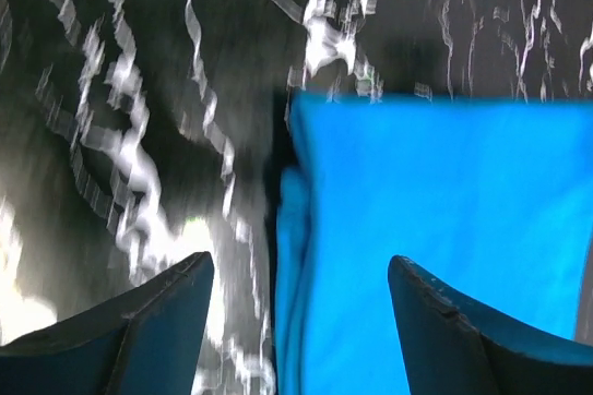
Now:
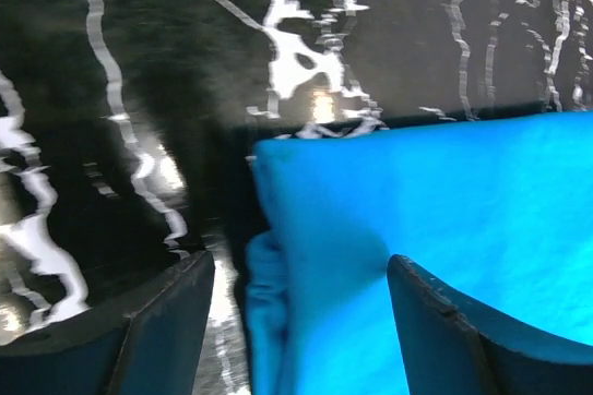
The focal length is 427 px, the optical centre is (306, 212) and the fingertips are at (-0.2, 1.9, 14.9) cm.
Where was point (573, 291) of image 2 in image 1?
[534, 250]
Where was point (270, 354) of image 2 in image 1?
[290, 268]
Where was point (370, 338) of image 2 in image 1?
[368, 274]
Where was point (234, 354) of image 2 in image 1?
[261, 264]
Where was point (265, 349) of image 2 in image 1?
[287, 264]
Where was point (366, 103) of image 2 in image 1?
[372, 78]
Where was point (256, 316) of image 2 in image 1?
[282, 235]
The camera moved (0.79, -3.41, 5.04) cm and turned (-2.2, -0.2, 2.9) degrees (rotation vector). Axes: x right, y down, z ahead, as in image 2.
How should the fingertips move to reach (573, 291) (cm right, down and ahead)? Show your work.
In image 1: (534, 250)
Lens distortion: small
With the camera's turn undone = (534, 250) rotated by (2.2, 0.2, -2.9) degrees = (537, 222)
Disparity in y = 222 - 291 = -69 px
Pixels from centre = 222 - 212 = 10 px
Depth = (focal length * move down - pixels from centre * move ahead) / disparity = (427 * (-3.41) - 10 * 5.04) / (-69) = (-1456.07 - 50.4) / (-69) = -1506.47 / (-69) = 21.8 cm
Right of the camera ~ 13.8 cm
Down from the camera ~ 4.1 cm
From the fingertips = (right, down, depth) - fingertips = (13.8, 4.1, 21.8) - (-0.2, 1.9, 14.9) = (14.0, 2.2, 6.9) cm
Would closing now pinch that exact spot? no
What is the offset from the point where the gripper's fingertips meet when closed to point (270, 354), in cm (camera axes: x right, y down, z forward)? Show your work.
In image 1: (290, 268)
Lens distortion: small
With the camera's turn undone = (290, 268) rotated by (2.2, 0.2, -2.9) degrees = (294, 252)
Disparity in y = 252 - 354 = -102 px
Pixels from centre = 252 - 212 = 40 px
Depth = (focal length * move down - pixels from centre * move ahead) / disparity = (427 * (-3.41) - 40 * 5.04) / (-102) = (-1456.07 - 201.6) / (-102) = -1657.67 / (-102) = 16.3 cm
Right of the camera = (x - centre x) * depth / focal length = (270 - 306) * 16.3 / 427 = -1.4 cm
Down from the camera = (y - centre y) * depth / focal length = (354 - 212) * 16.3 / 427 = 5.4 cm
From the fingertips = (right, down, depth) - fingertips = (-1.4, 5.4, 16.3) - (-0.2, 1.9, 14.9) = (-1.2, 3.5, 1.4) cm
Would closing now pinch that exact spot? no
